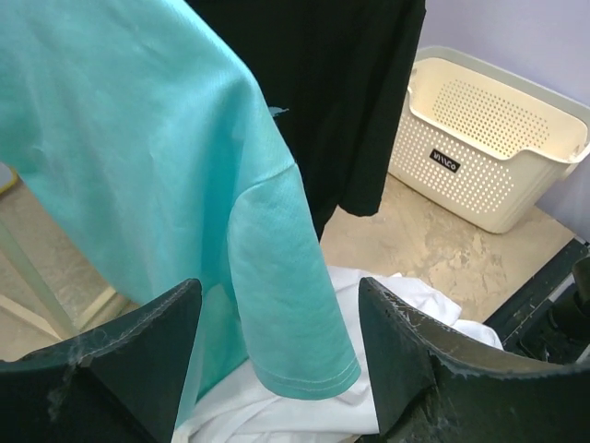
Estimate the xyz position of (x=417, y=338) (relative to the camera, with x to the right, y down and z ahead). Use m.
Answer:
(0.027, 0.026, 0.083)

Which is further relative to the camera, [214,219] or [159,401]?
[214,219]

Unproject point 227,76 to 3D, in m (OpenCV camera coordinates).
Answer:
(-0.029, -0.060, 0.144)

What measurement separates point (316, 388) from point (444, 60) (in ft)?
2.706

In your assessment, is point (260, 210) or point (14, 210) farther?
point (14, 210)

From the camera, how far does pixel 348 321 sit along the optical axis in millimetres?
481

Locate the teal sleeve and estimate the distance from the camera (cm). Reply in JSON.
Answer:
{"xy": [277, 278], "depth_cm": 17.4}

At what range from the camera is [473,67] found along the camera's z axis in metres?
0.781

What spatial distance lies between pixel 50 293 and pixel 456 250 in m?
0.617

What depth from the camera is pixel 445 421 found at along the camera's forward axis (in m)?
0.063

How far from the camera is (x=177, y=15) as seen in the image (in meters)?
0.143

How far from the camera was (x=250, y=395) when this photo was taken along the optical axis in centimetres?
41.6

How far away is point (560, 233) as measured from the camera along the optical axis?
28.86 inches

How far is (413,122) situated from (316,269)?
0.567m

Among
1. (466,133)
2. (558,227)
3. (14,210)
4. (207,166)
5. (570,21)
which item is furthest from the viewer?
(466,133)

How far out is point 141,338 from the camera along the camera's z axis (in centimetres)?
8.9

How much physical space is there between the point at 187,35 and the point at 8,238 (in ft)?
0.804

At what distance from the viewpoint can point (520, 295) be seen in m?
0.613
